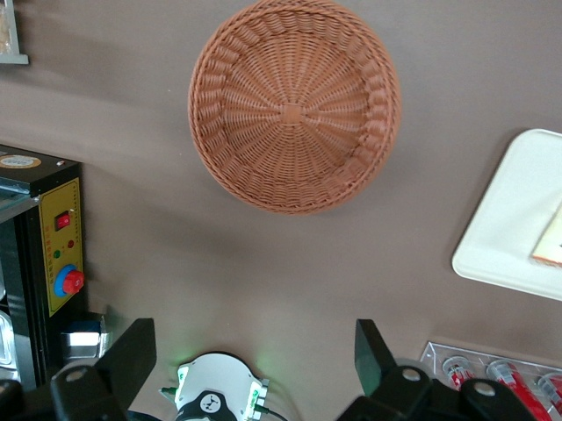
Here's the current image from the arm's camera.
- depth from camera for the basket seen at (x=293, y=105)
- 50.8 centimetres
- Which one is less deep in the scene, the spot at (x=400, y=163) or the spot at (x=116, y=273)?
- the spot at (x=400, y=163)
- I'm wondering how far the basket seen at (x=293, y=105) is from the tray seen at (x=509, y=220).
- 40.1 centimetres
- The spot at (x=267, y=245) and the spot at (x=193, y=40): distance?
- 34.8 centimetres
- How far is the tray seen at (x=509, y=220) from where the picture was taken?
- 55.9 centimetres
- distance from camera to the spot at (x=166, y=139)?
- 55.6 centimetres
- Guess how far the spot at (x=193, y=40) is from the lens.
- 49.4 centimetres
